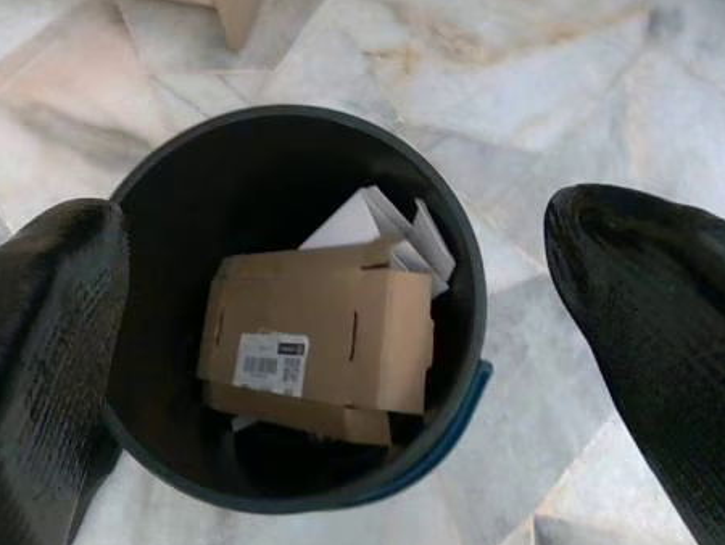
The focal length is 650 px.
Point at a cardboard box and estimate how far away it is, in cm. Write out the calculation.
Pixel: (318, 339)
Endpoints: (303, 430), (333, 248)
Size in pixels = √((333 − 303)² + (430 − 248)²) = 184 px
Physical size ≈ 14.9 cm
Depth = focal length × physical size / size in pixels = 650 × 14.9 / 184 = 52.6 cm
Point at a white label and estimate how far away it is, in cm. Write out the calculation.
Pixel: (271, 357)
Endpoints: (267, 390), (276, 333)
Size in pixels = √((276 − 267)² + (390 − 333)²) = 58 px
Physical size ≈ 5.0 cm
Depth = focal length × physical size / size in pixels = 650 × 5.0 / 58 = 56.0 cm
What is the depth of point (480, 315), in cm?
44.3
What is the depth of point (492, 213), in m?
0.745
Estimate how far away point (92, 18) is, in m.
0.915
